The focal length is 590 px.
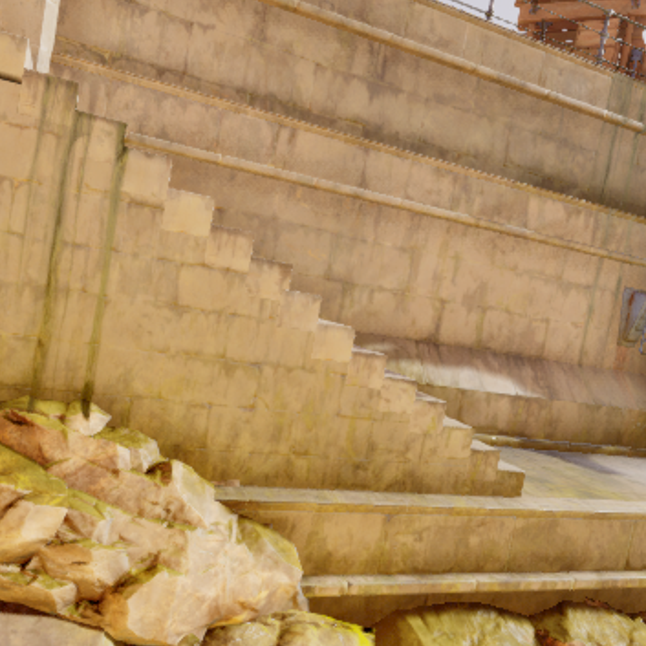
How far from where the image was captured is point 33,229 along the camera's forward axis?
3.89m

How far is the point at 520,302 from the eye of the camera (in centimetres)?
912

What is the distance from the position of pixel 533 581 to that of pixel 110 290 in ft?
15.5

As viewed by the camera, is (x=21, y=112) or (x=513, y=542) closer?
(x=21, y=112)

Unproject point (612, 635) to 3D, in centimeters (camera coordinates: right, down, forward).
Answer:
(279, 305, 597)

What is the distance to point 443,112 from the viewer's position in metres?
8.44

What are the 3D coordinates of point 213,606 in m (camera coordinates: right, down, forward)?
(-0.80, 2.02, 4.12)

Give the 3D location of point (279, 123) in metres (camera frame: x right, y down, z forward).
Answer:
(-0.57, -2.48, 7.25)

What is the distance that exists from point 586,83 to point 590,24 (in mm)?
2335

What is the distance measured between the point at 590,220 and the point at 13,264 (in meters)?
8.49

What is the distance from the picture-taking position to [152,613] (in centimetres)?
379

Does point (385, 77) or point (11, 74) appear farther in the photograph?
point (385, 77)

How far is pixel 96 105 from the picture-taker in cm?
636

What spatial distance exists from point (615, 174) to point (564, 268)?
1.89m

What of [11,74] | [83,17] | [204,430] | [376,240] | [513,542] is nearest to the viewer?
[11,74]

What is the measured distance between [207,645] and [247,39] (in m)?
6.56

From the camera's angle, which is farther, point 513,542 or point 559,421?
point 559,421

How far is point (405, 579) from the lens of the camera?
5.19m

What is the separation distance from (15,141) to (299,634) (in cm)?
409

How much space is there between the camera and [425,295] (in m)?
8.40

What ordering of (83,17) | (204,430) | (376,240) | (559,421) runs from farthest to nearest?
(559,421) > (376,240) > (83,17) > (204,430)

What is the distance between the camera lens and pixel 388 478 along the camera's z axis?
5309 mm

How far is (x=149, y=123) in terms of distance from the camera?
21.7ft
